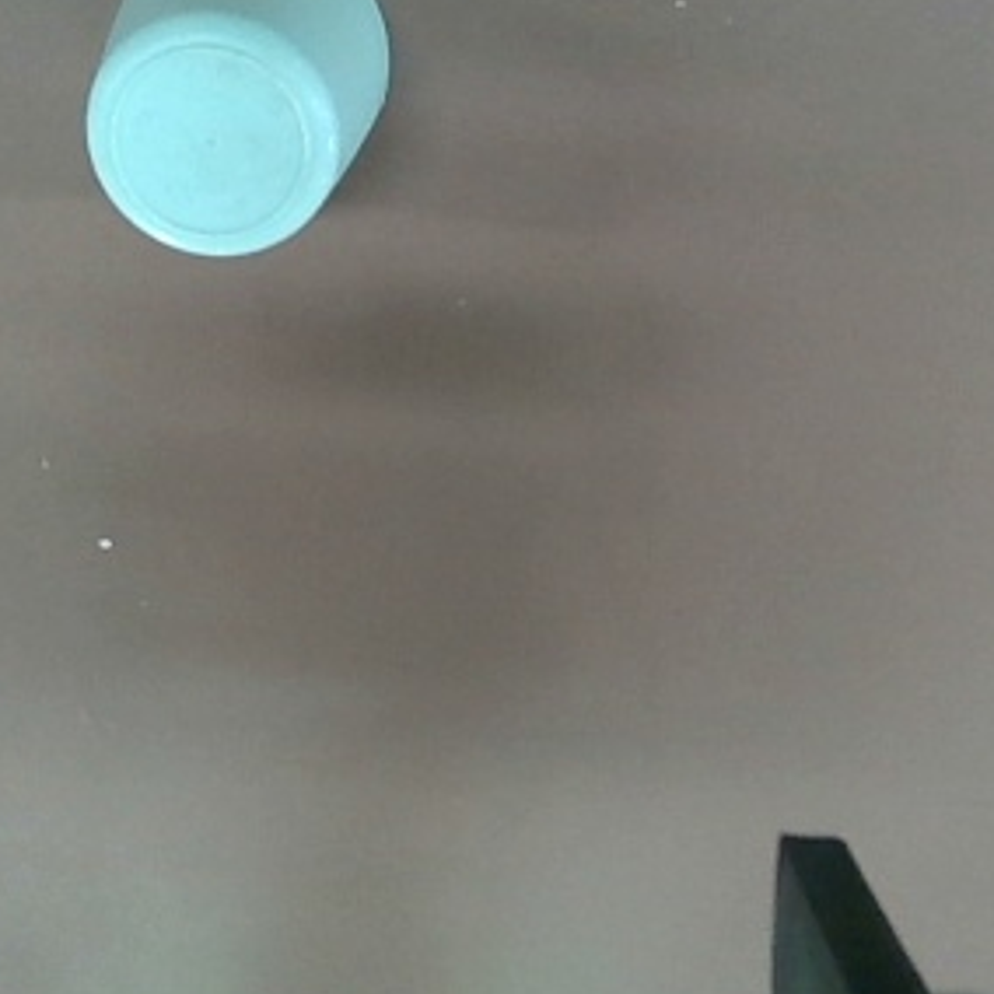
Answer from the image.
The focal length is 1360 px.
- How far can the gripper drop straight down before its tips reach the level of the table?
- 10.1 inches
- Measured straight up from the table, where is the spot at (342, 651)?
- 0.0 inches
